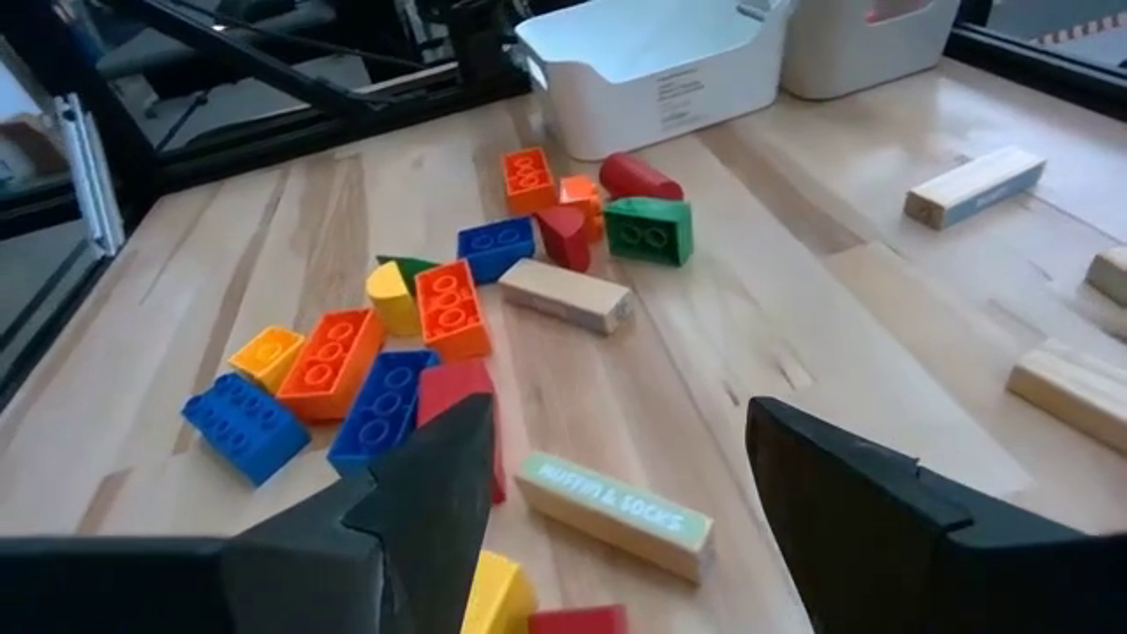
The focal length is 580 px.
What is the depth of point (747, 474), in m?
0.226
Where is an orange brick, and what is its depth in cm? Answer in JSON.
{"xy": [319, 390], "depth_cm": 28.2}
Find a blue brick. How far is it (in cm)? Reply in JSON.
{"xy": [252, 430], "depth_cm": 27.0}
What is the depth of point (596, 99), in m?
0.409
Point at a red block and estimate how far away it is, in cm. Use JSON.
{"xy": [455, 379], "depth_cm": 25.5}
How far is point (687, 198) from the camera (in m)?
0.385
